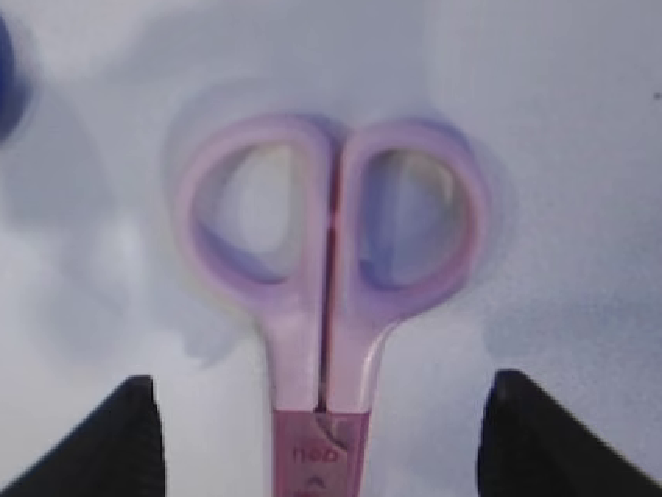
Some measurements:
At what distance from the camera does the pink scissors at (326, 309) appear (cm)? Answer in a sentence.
Its depth is about 13.7 centimetres.
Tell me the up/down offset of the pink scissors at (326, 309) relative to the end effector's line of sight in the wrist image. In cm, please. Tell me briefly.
Approximately 0.4 centimetres up.
